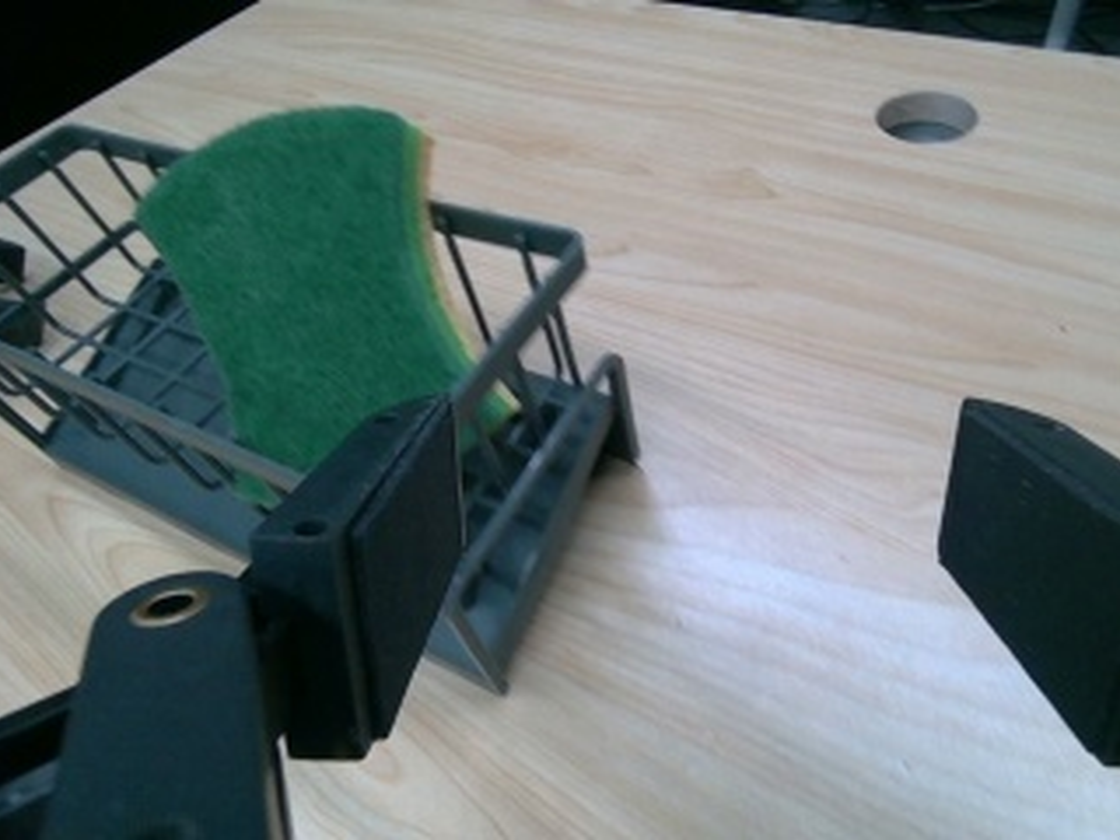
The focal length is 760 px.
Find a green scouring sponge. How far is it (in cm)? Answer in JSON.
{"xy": [281, 218], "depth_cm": 19.4}
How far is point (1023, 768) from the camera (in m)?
0.200
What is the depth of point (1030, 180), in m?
0.351
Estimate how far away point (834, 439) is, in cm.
27.3
